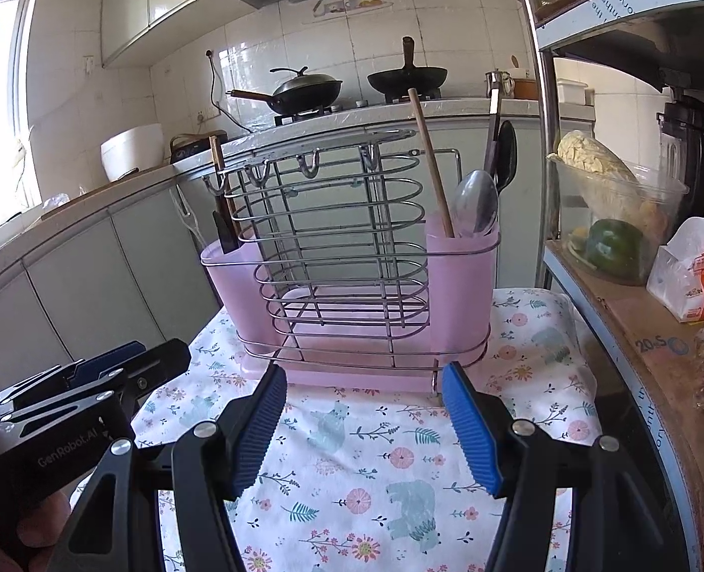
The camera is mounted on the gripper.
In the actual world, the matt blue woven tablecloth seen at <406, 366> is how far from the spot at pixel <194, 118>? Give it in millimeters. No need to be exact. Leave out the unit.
not visible
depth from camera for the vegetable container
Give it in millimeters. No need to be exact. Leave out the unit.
323
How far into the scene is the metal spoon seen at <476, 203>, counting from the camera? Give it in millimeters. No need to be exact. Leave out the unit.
192
